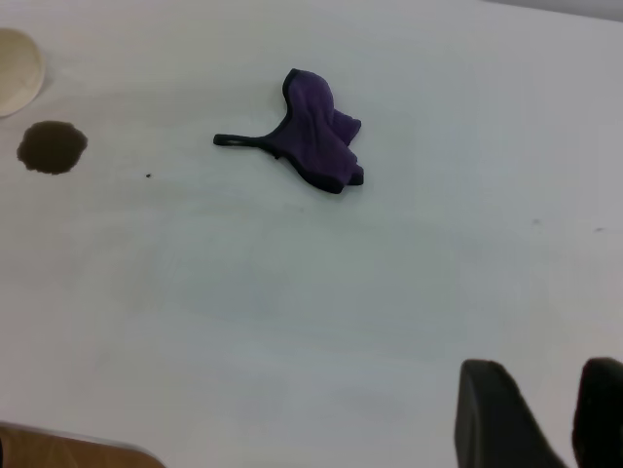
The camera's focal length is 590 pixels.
Q1. Is the stain small enough across to fit a 4 centimeters opening?
A1. no

Q2. How far does the rag lie from the point of view of this shot, in centimetres?
A2. 58.5 centimeters

Q3. What is the depth value of the stain, in centimetres?
A3. 58.8 centimeters

